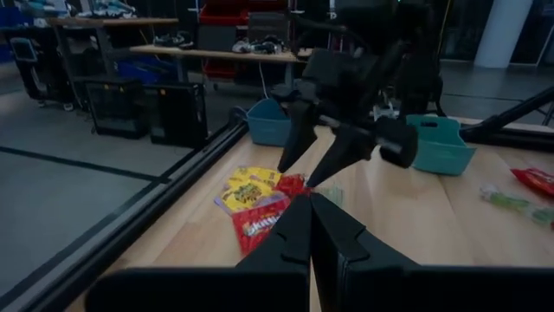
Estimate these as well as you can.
1. Determine whether the yellow packet at <245, 191> is narrower than 5 centimetres. Write 1 for yes and 0 for no.
0
2. Distance of the yellow packet at <245, 191> from the lens? (in cm)
41.2 centimetres
